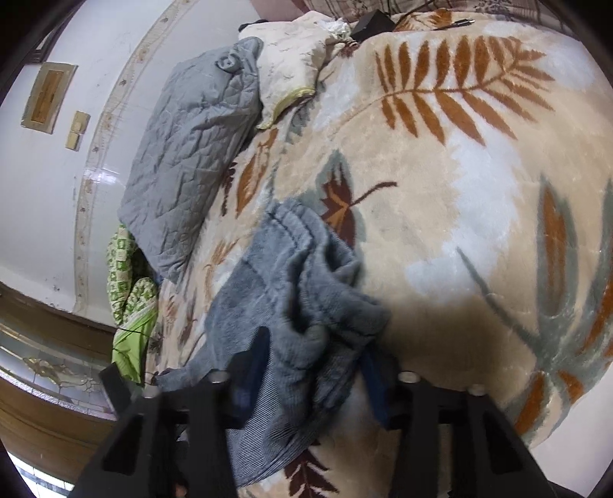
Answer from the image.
The camera's distance to the spot at (246, 113) comes out to 382 millimeters.
The camera's distance to the spot at (203, 142) comes out to 401 millimeters.
The camera's distance to the spot at (210, 122) comes out to 374 millimeters.
The camera's distance to the spot at (151, 155) comes out to 475 millimeters.
The camera's distance to the spot at (357, 423) comes out to 108 millimeters.
